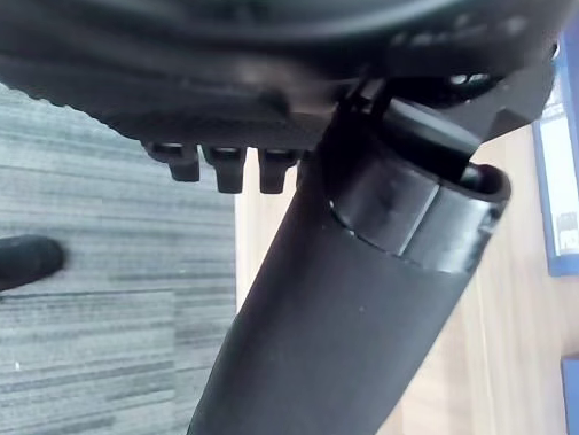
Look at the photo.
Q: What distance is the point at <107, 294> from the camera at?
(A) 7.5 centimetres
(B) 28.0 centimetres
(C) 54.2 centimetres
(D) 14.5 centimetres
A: C
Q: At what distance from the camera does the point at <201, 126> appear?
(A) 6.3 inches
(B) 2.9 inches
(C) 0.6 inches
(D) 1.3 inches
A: B
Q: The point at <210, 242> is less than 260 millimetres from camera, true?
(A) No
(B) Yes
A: A
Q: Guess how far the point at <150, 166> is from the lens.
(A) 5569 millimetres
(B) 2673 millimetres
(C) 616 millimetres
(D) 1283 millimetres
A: C
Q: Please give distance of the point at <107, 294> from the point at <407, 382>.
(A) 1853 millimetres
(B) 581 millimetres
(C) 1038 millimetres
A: B
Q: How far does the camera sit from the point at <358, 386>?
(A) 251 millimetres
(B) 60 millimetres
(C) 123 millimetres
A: B
